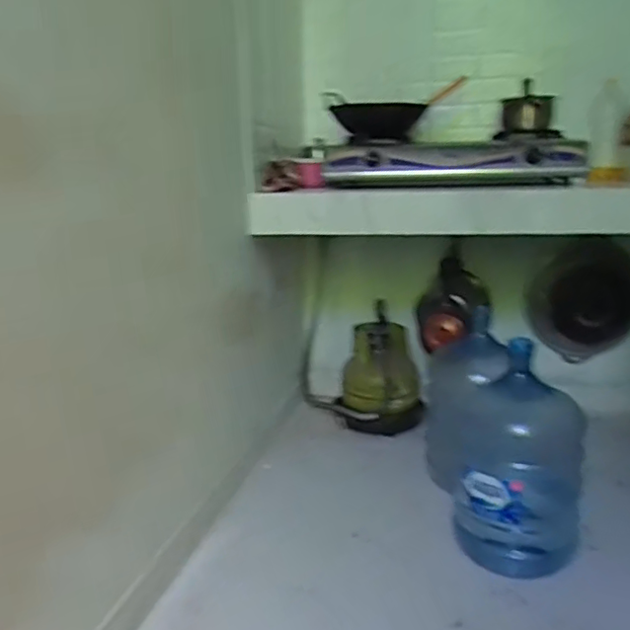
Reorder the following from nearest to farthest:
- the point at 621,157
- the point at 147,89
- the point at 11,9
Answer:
the point at 11,9 → the point at 147,89 → the point at 621,157

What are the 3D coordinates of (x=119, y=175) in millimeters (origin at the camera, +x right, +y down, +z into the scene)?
(-338, -242, 1078)

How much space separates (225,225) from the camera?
4.723 ft

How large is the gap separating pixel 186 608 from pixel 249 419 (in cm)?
66.5

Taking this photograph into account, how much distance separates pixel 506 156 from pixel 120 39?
95.3 cm

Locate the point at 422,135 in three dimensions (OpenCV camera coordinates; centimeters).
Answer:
(34.3, -57.4, 199.3)

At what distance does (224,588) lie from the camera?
1.293 metres

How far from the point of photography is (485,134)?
177.9 centimetres

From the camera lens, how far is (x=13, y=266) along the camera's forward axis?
101.8cm

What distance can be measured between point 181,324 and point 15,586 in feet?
1.786

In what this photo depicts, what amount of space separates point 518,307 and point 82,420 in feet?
5.148

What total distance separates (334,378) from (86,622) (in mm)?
1305

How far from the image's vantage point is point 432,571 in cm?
129.4

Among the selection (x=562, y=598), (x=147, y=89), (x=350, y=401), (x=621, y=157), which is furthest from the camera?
(x=350, y=401)

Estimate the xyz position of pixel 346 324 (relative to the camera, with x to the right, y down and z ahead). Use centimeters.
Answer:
(10.5, 3.2, 210.7)

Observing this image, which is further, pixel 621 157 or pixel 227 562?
pixel 621 157

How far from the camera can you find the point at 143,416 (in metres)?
1.155

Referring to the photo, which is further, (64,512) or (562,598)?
(562,598)

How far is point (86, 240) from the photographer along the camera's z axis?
1.070 meters

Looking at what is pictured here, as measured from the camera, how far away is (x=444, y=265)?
1910 mm

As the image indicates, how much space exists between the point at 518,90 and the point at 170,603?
144.5cm

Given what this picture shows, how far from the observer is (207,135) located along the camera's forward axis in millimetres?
1288

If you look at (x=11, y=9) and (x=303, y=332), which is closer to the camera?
(x=11, y=9)
